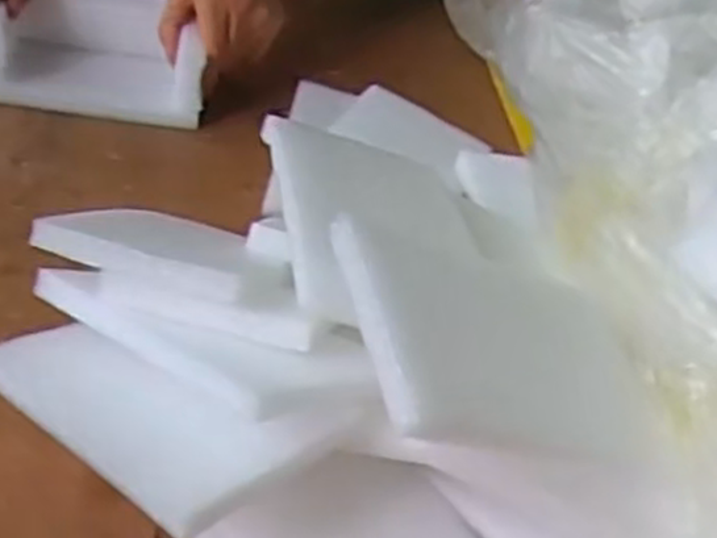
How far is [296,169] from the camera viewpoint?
0.525 m

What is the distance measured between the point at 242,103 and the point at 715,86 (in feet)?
1.343

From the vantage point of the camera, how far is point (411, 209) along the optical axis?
0.541m

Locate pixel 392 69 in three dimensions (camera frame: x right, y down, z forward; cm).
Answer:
(3.0, -18.2, 93.3)

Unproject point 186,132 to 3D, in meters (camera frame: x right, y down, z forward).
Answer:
(-0.138, -0.110, 0.797)

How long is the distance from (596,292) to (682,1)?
0.186 m

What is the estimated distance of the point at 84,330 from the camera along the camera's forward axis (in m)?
0.487

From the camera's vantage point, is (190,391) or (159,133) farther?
(159,133)

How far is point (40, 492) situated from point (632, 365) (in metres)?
0.307

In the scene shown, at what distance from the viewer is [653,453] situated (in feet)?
1.561

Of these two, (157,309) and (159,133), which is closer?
(157,309)

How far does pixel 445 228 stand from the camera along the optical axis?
54.7cm

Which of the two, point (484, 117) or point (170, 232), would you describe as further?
point (484, 117)

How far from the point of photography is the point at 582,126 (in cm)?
65.4

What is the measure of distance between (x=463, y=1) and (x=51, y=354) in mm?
533

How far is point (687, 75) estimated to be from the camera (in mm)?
575

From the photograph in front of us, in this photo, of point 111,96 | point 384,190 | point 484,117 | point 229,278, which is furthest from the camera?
point 484,117

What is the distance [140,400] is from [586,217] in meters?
0.290

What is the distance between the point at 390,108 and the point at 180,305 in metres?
0.395

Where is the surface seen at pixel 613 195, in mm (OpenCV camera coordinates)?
(141, -41, 583)

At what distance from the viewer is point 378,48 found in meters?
0.950

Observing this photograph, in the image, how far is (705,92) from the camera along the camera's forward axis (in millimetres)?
556

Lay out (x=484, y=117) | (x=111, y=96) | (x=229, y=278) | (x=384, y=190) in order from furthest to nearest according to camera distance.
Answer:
(x=484, y=117) > (x=111, y=96) > (x=384, y=190) > (x=229, y=278)
